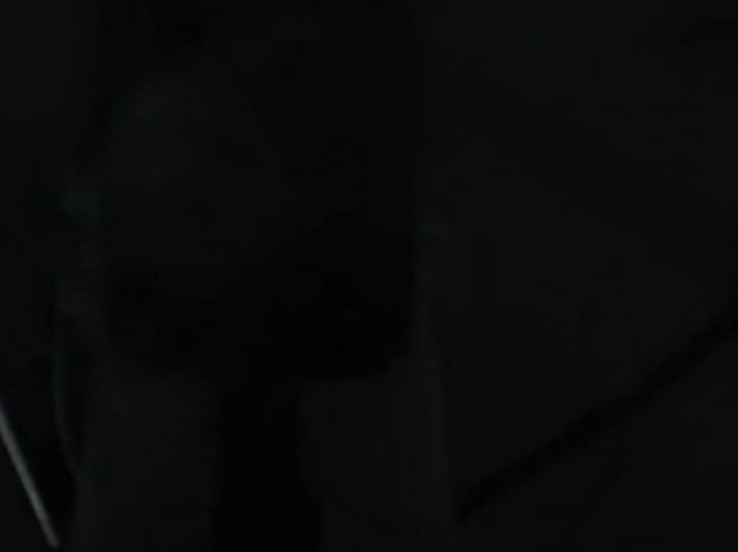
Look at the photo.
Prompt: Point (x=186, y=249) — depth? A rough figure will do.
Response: 8 centimetres or so.

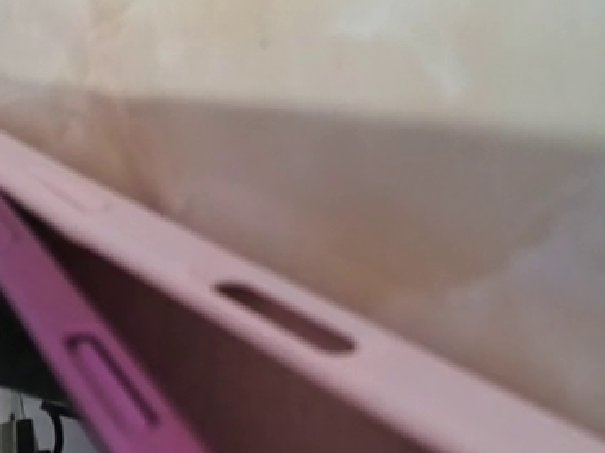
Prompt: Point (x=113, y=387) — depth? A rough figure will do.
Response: 7 centimetres or so.

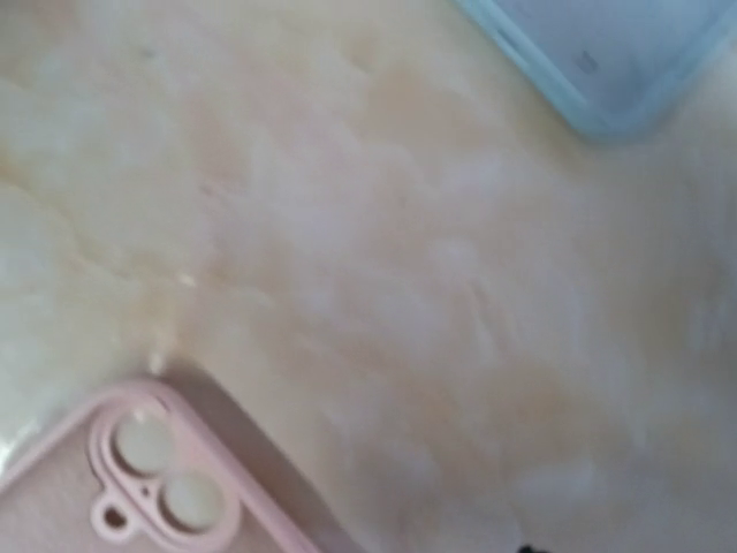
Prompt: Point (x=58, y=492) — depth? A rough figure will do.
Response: 13 centimetres or so.

